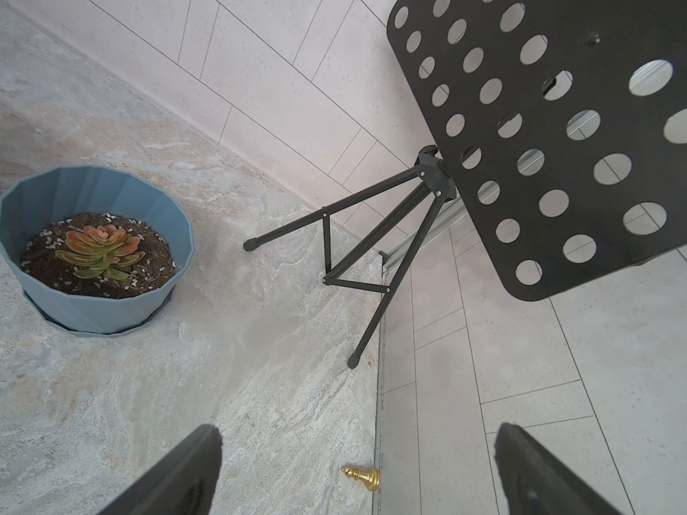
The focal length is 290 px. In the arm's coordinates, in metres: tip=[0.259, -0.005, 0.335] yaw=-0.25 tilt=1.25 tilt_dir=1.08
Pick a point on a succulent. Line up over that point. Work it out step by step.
Succulent: at (104, 247)
Spot straight below the gripper: (171, 502)
Error right in the image ≈ -0.149 m
Error up in the image ≈ 0.180 m
Image right, in the arm's axes = (cos(yaw), sin(yaw)) = (cos(-0.25), sin(-0.25)) = (0.969, -0.247)
Image up, in the arm's axes = (-sin(yaw), cos(yaw)) = (0.247, 0.969)
Move = error right · image right + error up · image up = -0.149 · (0.969, -0.247) + 0.180 · (0.247, 0.969) = (-0.100, 0.211) m
New position = tip + move = (0.259, -0.005) + (-0.100, 0.211) = (0.159, 0.206) m
Distance to move = √((-0.100)² + 0.211²) = 0.233 m
Lined up to begin with (within 0.02 m)? 0.233 ≥ 0.02, so no
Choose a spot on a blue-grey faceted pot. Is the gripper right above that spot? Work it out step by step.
Blue-grey faceted pot: at (47, 197)
Spot straight below the gripper: (171, 502)
Error right in the image ≈ -0.205 m
Error up in the image ≈ 0.201 m
Image right, in the arm's axes = (cos(yaw), sin(yaw)) = (cos(-0.25), sin(-0.25)) = (0.969, -0.247)
Image up, in the arm's axes = (-sin(yaw), cos(yaw)) = (0.247, 0.969)
Move = error right · image right + error up · image up = -0.205 · (0.969, -0.247) + 0.201 · (0.247, 0.969) = (-0.149, 0.245) m
New position = tip + move = (0.259, -0.005) + (-0.149, 0.245) = (0.110, 0.240) m
Distance to move = √((-0.149)² + 0.245²) = 0.287 m
Lined up (within 0.02 m)? 0.287 ≥ 0.02, so no
